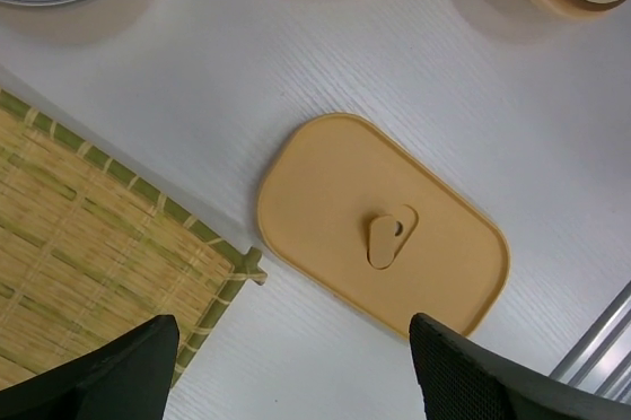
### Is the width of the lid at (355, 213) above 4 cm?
yes

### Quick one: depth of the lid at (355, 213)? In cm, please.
28.7 cm

